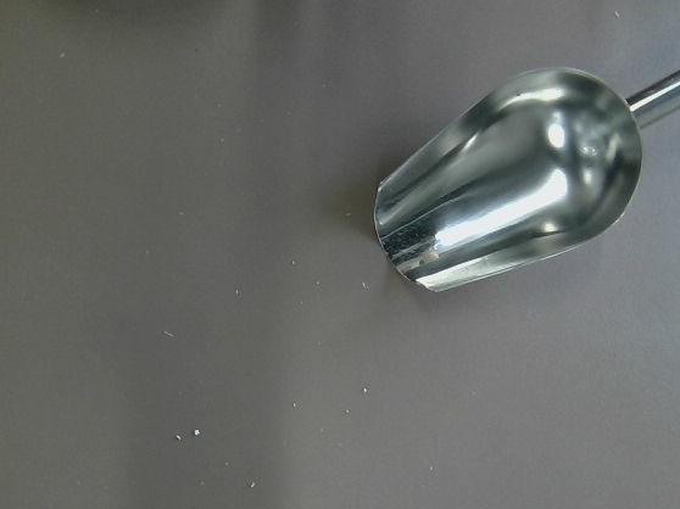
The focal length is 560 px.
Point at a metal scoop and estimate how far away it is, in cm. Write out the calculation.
Position in the image: (512, 177)
Edge pixels: (531, 72), (619, 217)
Apparent span = √((619 − 531)² + (217 − 72)²) = 170 px
Physical span ≈ 9.2 cm
Distance from the camera = focal length × physical span ÷ apparent span = 560 × 9.2 ÷ 170 = 30.3 cm
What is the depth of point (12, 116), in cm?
33.1
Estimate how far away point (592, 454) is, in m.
0.345
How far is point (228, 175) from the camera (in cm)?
33.6
